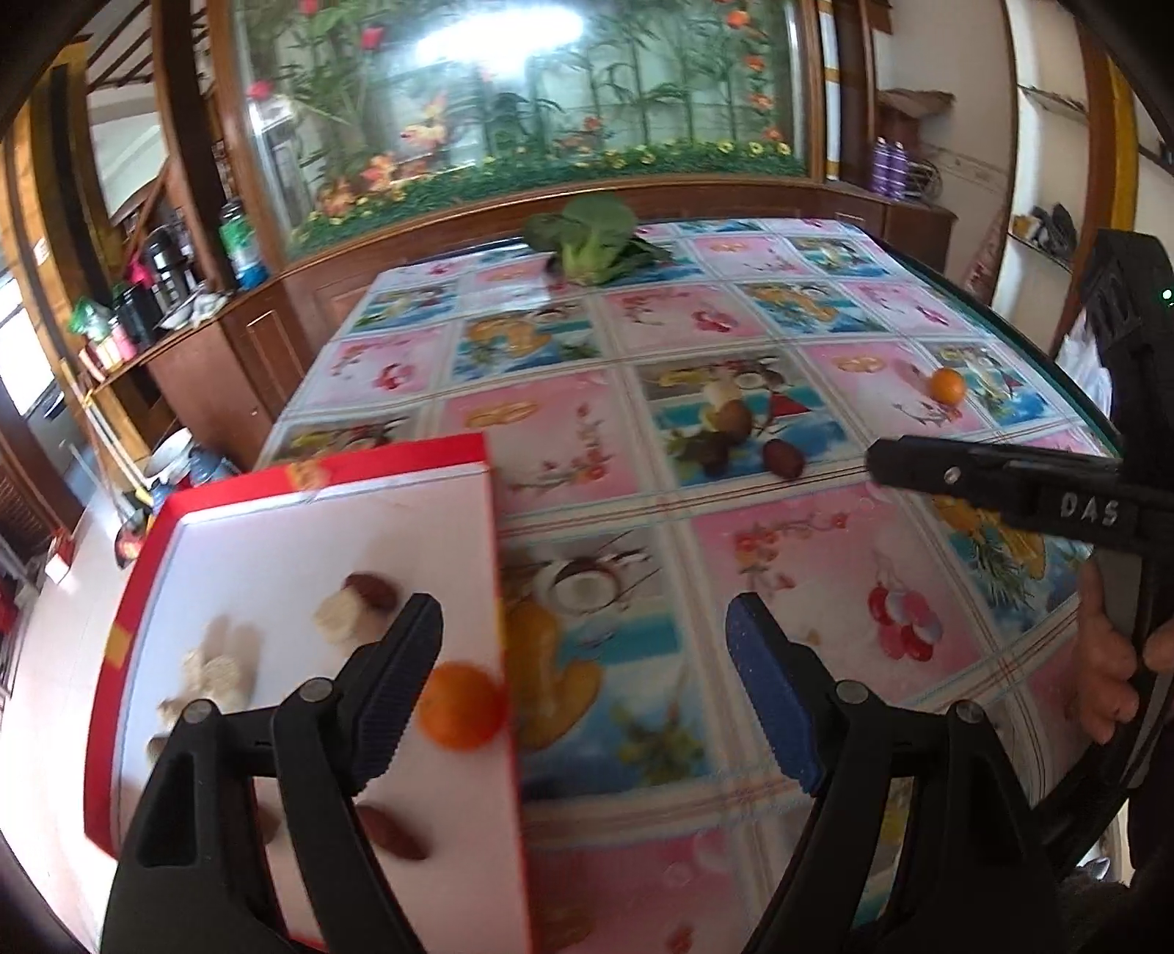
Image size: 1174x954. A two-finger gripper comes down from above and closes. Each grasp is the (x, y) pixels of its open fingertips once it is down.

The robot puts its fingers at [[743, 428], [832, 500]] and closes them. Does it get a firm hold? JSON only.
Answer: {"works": false, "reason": "blocked"}

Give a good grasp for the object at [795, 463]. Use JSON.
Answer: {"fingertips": [[755, 489], [804, 445]]}

